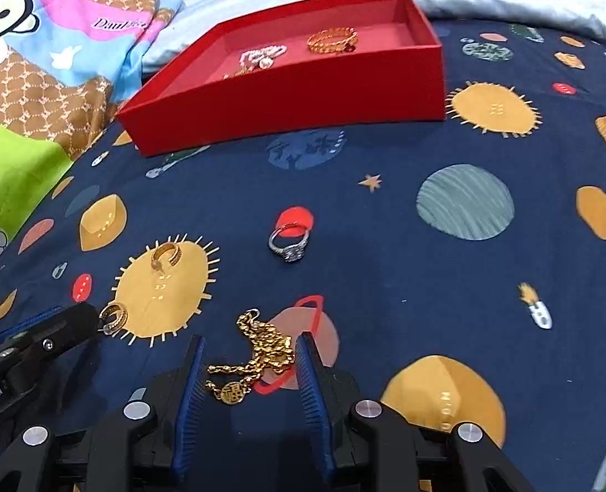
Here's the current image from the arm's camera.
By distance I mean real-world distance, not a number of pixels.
Distance from pixel (72, 231) to pixel (171, 413)? Answer: Approximately 0.221 meters
Pixel (149, 93) or pixel (72, 231): which one is farther away from the camera? Answer: Pixel (149, 93)
Work out which of pixel (366, 218) and pixel (408, 414) is closer to the camera. Answer: Pixel (408, 414)
distance pixel (366, 218) and pixel (417, 17) Answer: Approximately 0.203 meters
I want to know how far pixel (417, 17) is from the camera. Answer: Approximately 0.230 meters
